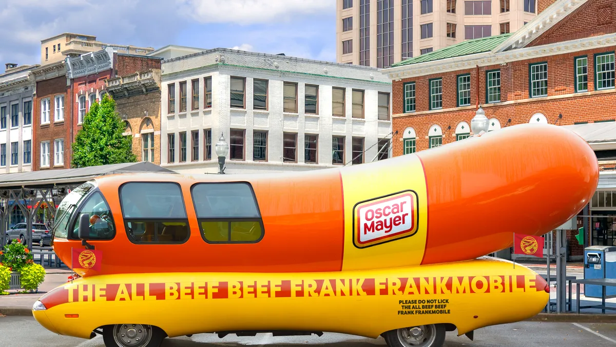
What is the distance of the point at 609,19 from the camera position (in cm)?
3219

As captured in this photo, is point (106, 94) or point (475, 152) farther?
point (106, 94)

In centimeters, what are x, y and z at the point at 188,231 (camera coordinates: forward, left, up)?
(1034, 155, -75)

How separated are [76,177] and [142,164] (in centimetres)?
228

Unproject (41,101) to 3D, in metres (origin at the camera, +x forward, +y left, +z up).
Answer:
(62.19, 20.84, 5.66)

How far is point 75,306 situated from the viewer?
10.3 m

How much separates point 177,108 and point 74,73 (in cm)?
1326

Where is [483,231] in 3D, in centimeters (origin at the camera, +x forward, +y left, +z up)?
(1045, -231, -76)

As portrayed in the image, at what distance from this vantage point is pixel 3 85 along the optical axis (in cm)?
6662

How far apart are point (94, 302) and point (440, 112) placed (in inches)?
1200

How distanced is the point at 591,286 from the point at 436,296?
25.0 ft

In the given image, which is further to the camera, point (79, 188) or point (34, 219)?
point (34, 219)

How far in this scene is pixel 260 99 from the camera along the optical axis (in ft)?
155

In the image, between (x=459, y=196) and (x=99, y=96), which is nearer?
(x=459, y=196)

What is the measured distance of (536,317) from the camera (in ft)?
48.5

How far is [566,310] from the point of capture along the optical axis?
15.5m

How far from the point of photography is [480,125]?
23141 millimetres

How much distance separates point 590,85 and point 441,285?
981 inches

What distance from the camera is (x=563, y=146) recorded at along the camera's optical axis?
10.4m

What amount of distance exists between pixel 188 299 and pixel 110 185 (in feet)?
5.90

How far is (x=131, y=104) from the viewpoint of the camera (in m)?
51.8
